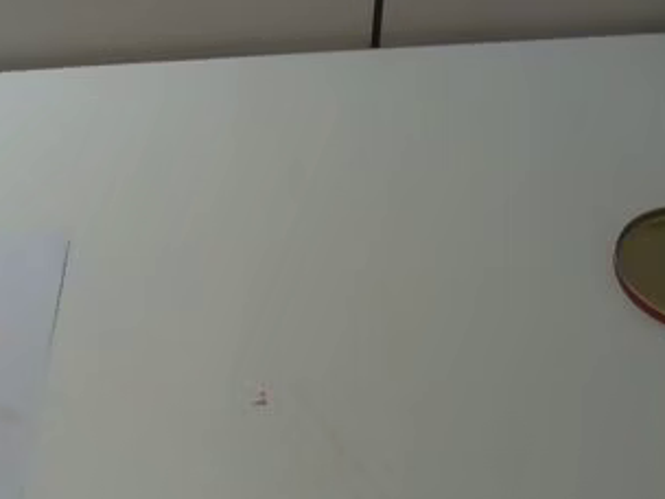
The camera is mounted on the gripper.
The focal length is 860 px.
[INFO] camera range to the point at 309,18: 17.8 in
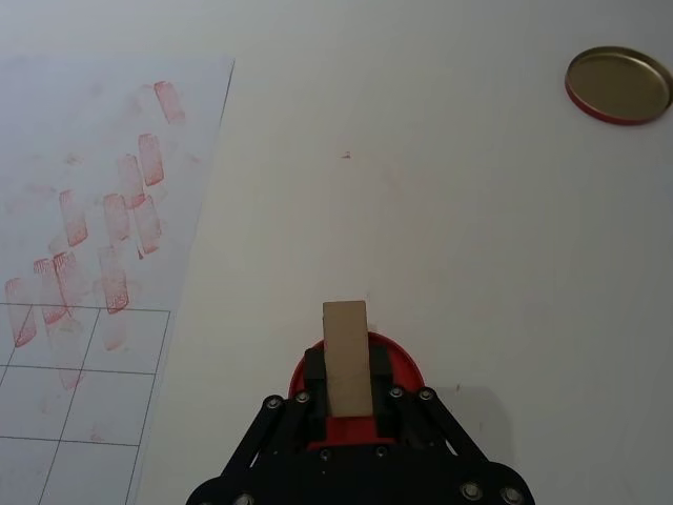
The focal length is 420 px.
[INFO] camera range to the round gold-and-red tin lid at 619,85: 10.8 in
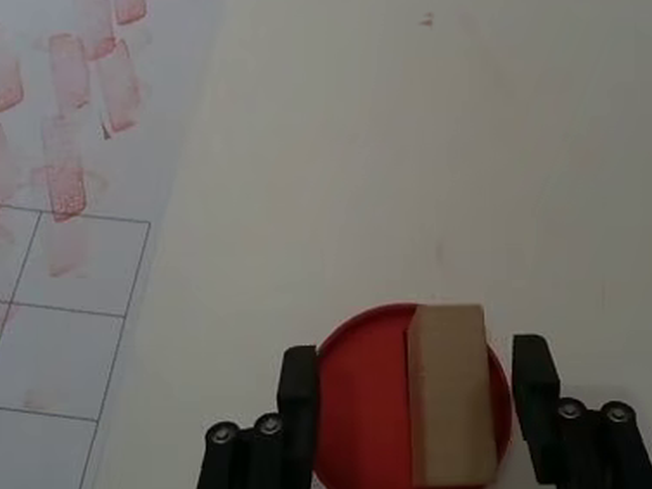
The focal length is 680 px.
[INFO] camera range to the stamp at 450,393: 6.7 in
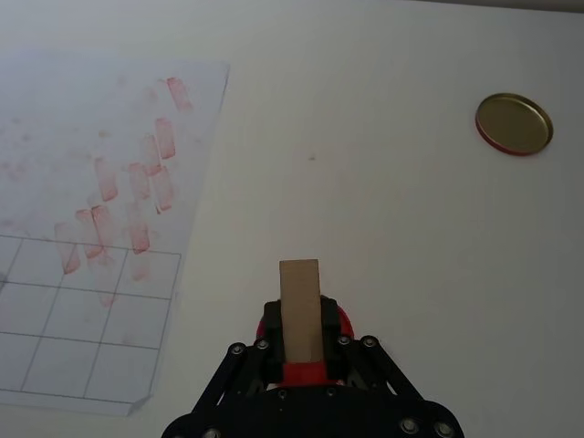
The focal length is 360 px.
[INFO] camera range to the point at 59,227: 10.5 in
